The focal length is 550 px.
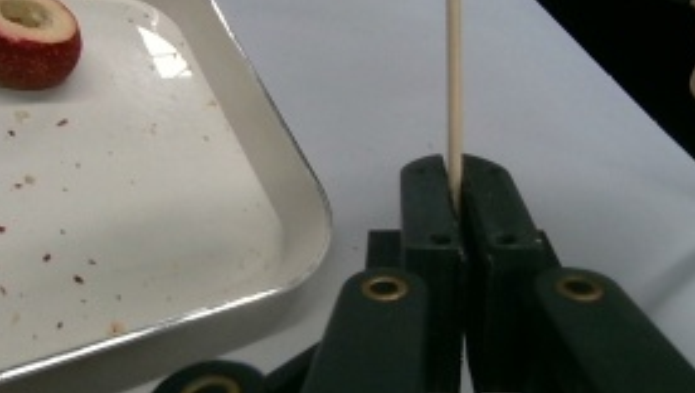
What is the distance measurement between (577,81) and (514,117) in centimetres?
11.1

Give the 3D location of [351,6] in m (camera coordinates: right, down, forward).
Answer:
(0.003, -0.105, 0.297)

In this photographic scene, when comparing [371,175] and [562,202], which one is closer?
[371,175]

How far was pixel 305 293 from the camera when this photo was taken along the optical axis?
0.170 meters

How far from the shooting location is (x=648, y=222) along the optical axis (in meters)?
0.291

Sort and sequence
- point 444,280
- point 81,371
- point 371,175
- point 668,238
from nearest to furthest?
point 444,280 < point 81,371 < point 371,175 < point 668,238

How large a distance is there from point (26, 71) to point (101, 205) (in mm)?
44

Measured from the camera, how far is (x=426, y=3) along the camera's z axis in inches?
13.52

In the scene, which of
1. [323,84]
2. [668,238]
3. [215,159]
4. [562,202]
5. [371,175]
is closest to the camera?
[215,159]

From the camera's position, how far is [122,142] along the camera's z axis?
171 mm

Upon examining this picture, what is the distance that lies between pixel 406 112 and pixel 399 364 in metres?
0.209

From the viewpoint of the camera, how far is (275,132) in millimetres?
183

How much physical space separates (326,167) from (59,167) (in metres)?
0.088

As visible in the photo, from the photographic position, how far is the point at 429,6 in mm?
343

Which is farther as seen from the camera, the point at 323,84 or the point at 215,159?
the point at 323,84

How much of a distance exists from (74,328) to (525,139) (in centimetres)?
23.0

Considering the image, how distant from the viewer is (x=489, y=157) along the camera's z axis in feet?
0.862

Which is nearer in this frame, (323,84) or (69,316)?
(69,316)

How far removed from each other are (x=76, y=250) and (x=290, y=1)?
174 millimetres

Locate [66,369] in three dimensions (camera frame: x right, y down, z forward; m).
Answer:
(-0.063, 0.039, 0.130)

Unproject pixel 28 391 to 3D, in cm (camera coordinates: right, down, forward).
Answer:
(-6.8, 4.2, 12.5)

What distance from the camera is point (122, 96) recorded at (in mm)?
182

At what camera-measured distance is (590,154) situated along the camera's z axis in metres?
0.311
